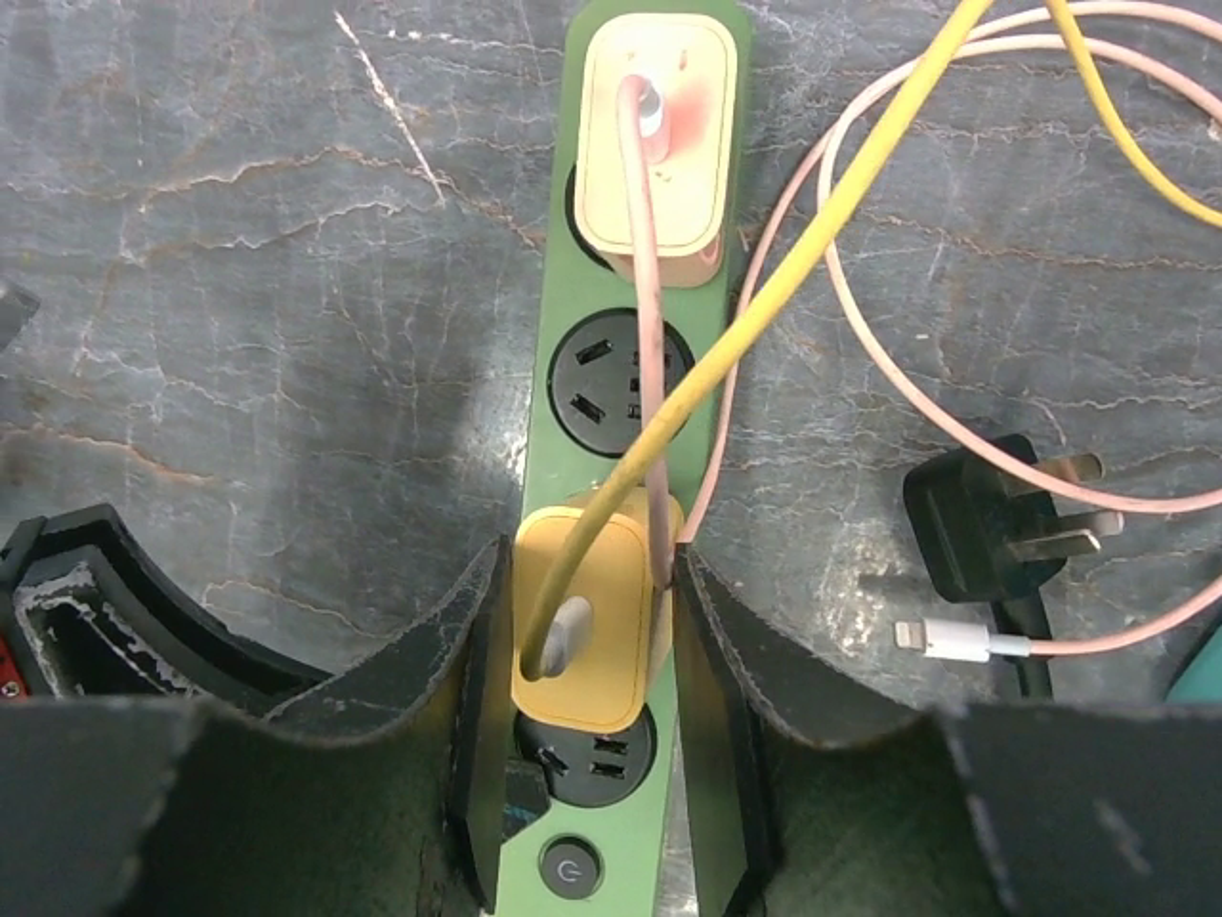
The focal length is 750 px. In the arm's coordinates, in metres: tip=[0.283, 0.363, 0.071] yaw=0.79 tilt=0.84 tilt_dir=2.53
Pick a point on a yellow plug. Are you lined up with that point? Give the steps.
Yellow plug: pixel (600, 692)
Spot straight below the gripper: (597, 564)
Offset right in the image ≈ 0.001 m
Offset up in the image ≈ -0.025 m
Image right, in the arm's axes = (cos(yaw), sin(yaw)) = (cos(0.79), sin(0.79)) = (0.704, 0.710)
Image up, in the arm's axes = (-sin(yaw), cos(yaw)) = (-0.710, 0.704)
Move = offset right × image right + offset up × image up = 0.001 × (0.704, 0.710) + (-0.025) × (-0.710, 0.704) = (0.018, -0.017) m
Goal = tip + move = (0.283, 0.363) + (0.018, -0.017) = (0.301, 0.346) m
Distance to move = √(0.018² + (-0.017)²) = 0.025 m
Lined up (within 0.02 m)? 0.025 ≥ 0.02, so no
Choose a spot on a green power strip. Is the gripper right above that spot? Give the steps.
Green power strip: pixel (625, 831)
Spot straight below the gripper: (597, 564)
Offset right in the image ≈ 0.000 m
Offset up in the image ≈ -0.075 m
Image right, in the arm's axes = (cos(yaw), sin(yaw)) = (cos(0.79), sin(0.79)) = (0.704, 0.710)
Image up, in the arm's axes = (-sin(yaw), cos(yaw)) = (-0.710, 0.704)
Move = offset right × image right + offset up × image up = 0.000 × (0.704, 0.710) + (-0.075) × (-0.710, 0.704) = (0.053, -0.053) m
Goal = tip + move = (0.283, 0.363) + (0.053, -0.053) = (0.336, 0.310) m
Distance to move = √(0.053² + (-0.053)²) = 0.075 m
Lined up (within 0.02 m)? 0.075 ≥ 0.02, so no
